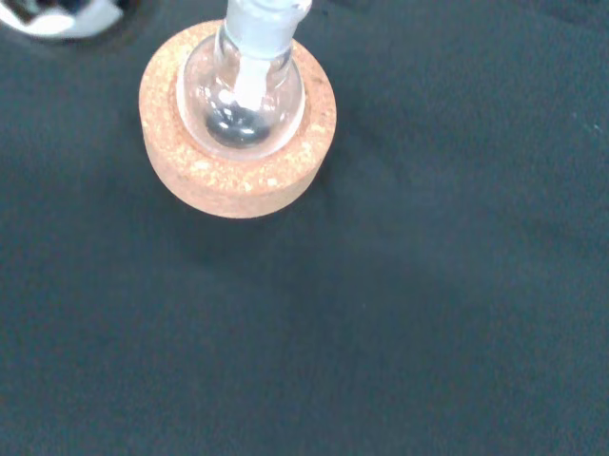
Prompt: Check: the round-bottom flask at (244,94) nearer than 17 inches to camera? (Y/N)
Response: Y.

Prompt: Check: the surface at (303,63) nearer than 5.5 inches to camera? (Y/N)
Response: N.

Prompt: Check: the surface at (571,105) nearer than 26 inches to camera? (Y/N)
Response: Y.

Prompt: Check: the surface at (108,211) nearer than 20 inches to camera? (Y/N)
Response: Y.

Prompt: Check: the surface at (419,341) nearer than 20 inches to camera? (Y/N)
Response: Y.

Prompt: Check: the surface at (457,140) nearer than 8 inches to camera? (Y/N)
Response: N.

